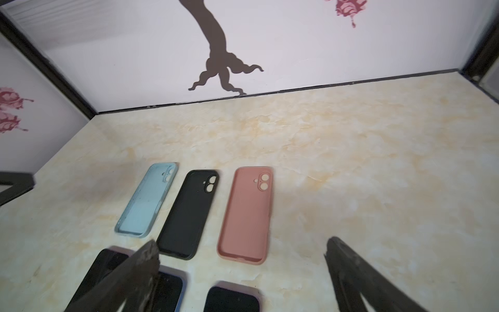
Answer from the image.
* **the pale blue soft phone case at [136, 221] horizontal offset from tool tip (millimeters):** left 199
* **jaw tip to the pink case at [243, 239] distance (millimeters):** 188
* **the pale blue soft phone case at [136, 221] depth from viewpoint (millimeters):** 332
